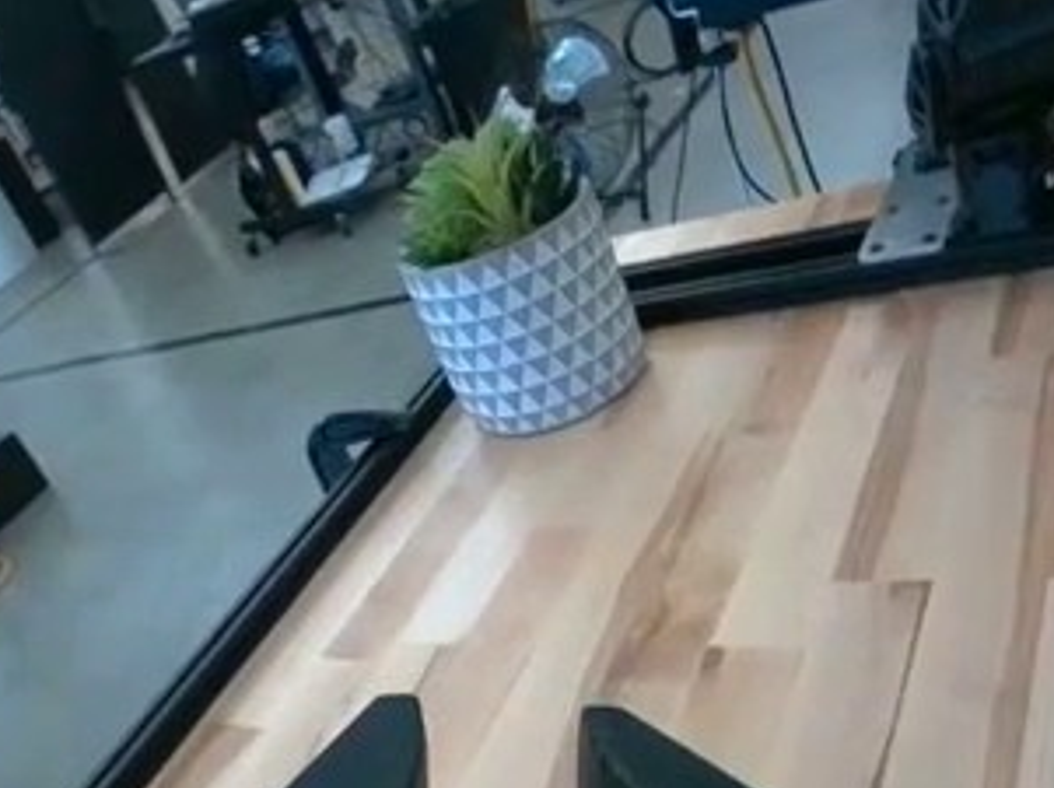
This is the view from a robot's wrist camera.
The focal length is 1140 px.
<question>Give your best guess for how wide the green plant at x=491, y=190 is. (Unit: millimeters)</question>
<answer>102 mm.</answer>
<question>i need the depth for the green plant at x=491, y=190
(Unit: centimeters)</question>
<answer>69.2 cm.</answer>
